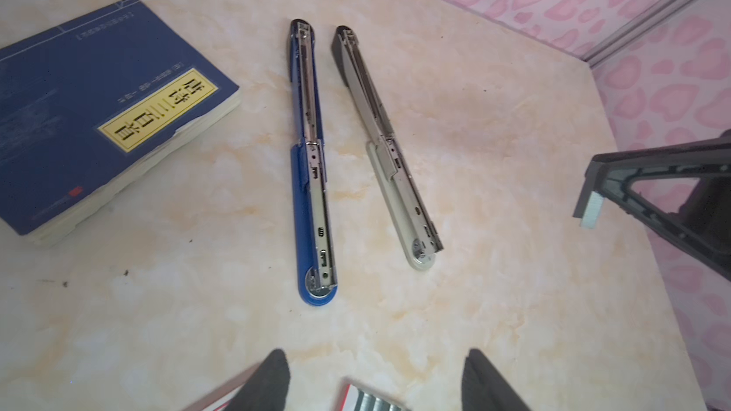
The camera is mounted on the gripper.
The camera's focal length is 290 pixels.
After exchanging the positions of the grey stapler @ (387, 150) and the silvery staple strip, would the camera see the silvery staple strip as the nearer of the two? Format: JSON
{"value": "no"}
Starting from the centre of the picture, which direction leads away from the silvery staple strip, right or left? Format: JSON
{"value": "left"}
Assuming grippers parked at each side edge of the image and the closer one picks things up, will the right gripper pick up the dark blue book? Format: JSON
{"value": "no"}
If you widened the canvas to add room next to the grey stapler @ (387, 150) on the side away from the silvery staple strip, which edge would you extend, right or left? Format: JSON
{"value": "left"}
If the gripper needs to retreat from the dark blue book, does it go left or right from the camera's viewpoint? Format: JSON
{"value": "right"}
If the camera's view of one object were obstructed by the other after lining them up, which would be doing the obstructing, the blue stapler @ (313, 164) or the silvery staple strip? Format: JSON
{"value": "the silvery staple strip"}
